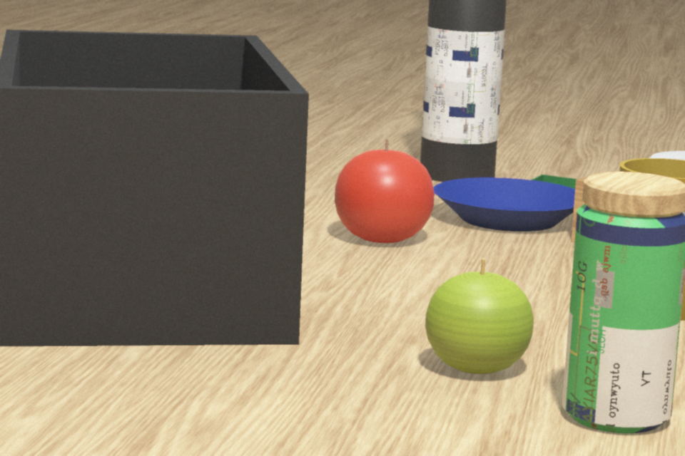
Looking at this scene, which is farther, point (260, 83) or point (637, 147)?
point (637, 147)

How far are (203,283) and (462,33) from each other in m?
0.613

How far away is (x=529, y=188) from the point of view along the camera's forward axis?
1600mm

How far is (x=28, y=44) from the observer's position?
1367mm

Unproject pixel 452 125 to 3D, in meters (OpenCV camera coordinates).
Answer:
(0.108, -0.100, 1.689)

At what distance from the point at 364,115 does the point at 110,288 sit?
3.222ft

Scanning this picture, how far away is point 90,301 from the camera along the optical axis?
1126 mm

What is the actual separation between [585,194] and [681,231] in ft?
0.193

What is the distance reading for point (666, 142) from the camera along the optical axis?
6.492ft

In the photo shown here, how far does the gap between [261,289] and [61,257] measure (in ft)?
0.436

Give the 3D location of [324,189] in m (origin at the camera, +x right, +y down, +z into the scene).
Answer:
(-0.017, -0.037, 1.648)

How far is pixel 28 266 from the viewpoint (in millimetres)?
1114

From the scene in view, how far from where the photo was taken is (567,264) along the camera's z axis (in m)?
1.402

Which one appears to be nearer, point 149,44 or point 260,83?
point 260,83

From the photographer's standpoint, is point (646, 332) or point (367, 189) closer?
point (646, 332)

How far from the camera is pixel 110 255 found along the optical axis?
112.1cm

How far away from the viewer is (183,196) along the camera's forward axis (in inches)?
44.09
